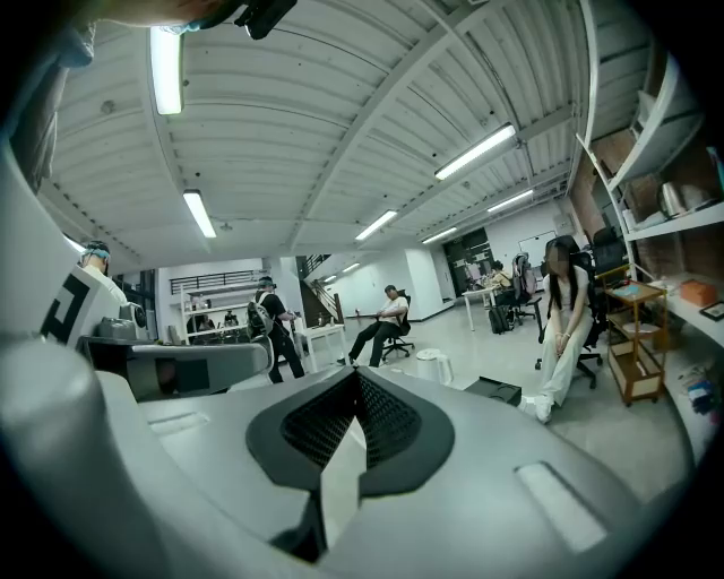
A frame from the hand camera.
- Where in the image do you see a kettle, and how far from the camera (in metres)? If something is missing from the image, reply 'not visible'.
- <432, 364>, 0.8 meters
